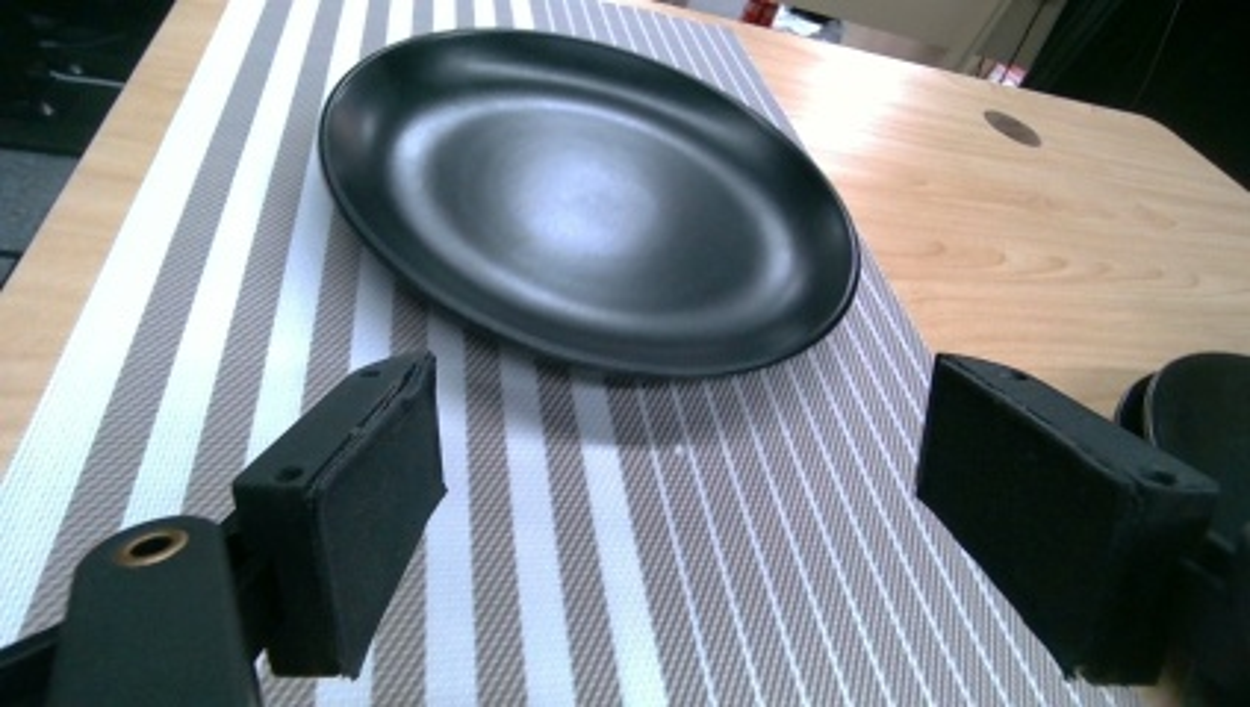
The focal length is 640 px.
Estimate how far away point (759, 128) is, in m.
0.307
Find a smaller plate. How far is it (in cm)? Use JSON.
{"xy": [582, 201], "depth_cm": 27.2}
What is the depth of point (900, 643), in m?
0.183
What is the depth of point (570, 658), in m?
0.156
